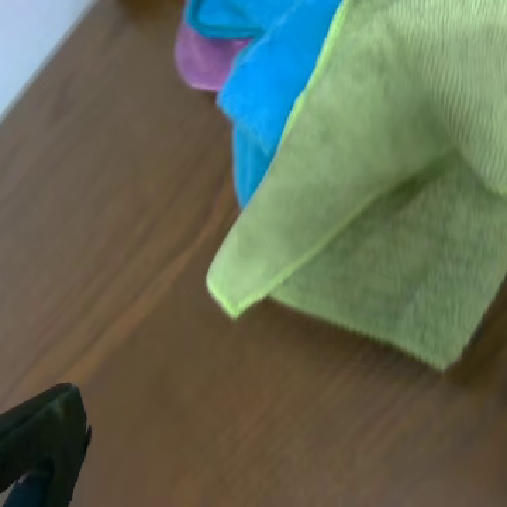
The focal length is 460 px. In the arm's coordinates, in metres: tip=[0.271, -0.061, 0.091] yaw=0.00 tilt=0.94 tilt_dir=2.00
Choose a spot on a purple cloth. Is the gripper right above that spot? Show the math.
Purple cloth: at (206, 55)
Where the gripper would land: (430, 431)
Gap right in the image ≈ -0.111 m
Gap up in the image ≈ 0.222 m
Image right, in the arm's axes = (cos(yaw), sin(yaw)) = (cos(0.00), sin(0.00)) = (1.000, 0.000)
Image up, in the arm's axes = (-sin(yaw), cos(yaw)) = (0.000, 1.000)
Move = gap right · image right + gap up · image up = -0.111 · (1.000, 0.000) + 0.222 · (0.000, 1.000) = (-0.111, 0.222) m
New position = tip + move = (0.271, -0.061) + (-0.111, 0.222) = (0.160, 0.161) m
Length of the move = √((-0.111)² + 0.222²) = 0.248 m
Lined up (within 0.02 m)? 0.248 ≥ 0.02, so no
